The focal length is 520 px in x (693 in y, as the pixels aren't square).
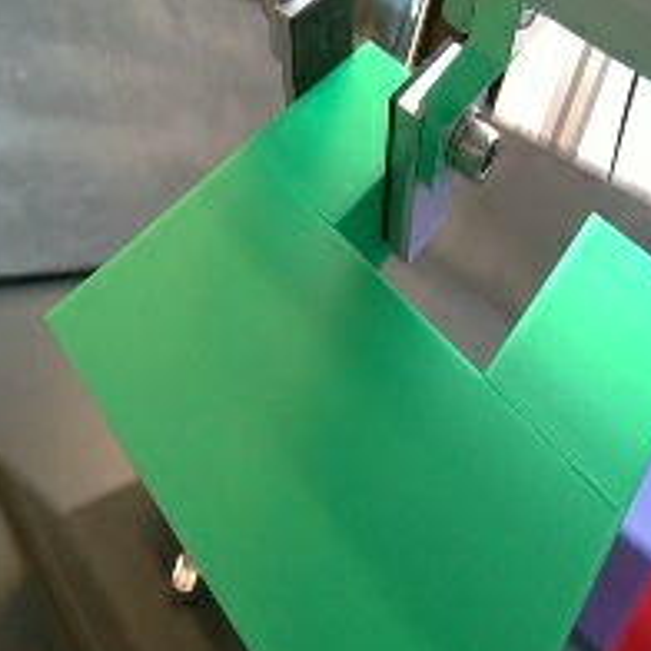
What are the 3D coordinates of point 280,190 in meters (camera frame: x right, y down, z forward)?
(-0.010, -0.024, 0.121)

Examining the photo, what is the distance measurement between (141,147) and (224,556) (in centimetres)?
34.8

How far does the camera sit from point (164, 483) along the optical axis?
95 millimetres

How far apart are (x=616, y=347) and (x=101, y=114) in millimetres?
365

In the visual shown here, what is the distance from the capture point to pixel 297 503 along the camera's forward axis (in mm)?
92

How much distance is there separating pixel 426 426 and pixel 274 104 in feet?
1.519

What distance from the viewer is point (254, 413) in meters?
0.099

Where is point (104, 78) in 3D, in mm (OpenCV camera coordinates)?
(-163, -137, 377)

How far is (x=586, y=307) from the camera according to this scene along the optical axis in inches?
4.11

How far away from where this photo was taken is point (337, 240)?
0.116 metres

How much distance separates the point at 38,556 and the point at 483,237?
0.515 m

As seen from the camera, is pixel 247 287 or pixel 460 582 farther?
pixel 247 287

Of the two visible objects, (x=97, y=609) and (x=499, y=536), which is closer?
(x=499, y=536)

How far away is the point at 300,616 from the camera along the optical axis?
85 millimetres

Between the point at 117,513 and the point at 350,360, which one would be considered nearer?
the point at 350,360

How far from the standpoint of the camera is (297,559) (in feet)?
0.290

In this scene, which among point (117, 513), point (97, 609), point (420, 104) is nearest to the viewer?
point (420, 104)

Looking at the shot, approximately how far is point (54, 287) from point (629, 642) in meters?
0.324

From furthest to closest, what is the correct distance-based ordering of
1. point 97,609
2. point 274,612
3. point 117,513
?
1. point 117,513
2. point 97,609
3. point 274,612

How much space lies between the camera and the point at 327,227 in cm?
11.7

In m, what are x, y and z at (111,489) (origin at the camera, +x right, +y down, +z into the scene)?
(-0.094, 0.054, 0.231)

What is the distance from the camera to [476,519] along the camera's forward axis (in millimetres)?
90
